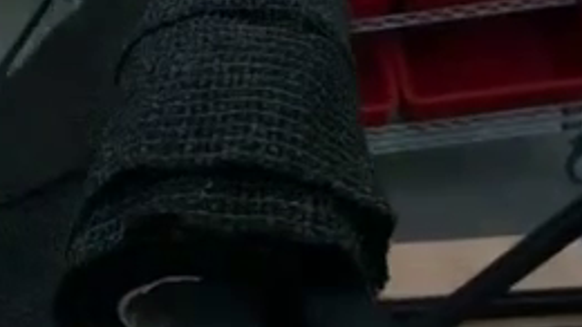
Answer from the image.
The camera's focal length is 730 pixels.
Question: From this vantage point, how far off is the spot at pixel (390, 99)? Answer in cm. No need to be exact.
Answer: Estimated at 210 centimeters.

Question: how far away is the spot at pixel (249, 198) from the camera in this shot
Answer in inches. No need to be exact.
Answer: I'd say 4 inches.

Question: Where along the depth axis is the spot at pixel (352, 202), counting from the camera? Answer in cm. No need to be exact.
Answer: Somewhere near 10 centimeters.

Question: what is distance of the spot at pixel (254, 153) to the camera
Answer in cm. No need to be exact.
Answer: I'd say 10 centimeters.

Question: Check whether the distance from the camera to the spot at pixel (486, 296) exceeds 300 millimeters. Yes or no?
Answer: yes

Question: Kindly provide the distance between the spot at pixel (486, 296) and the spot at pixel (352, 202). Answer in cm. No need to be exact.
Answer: Estimated: 63 centimeters.

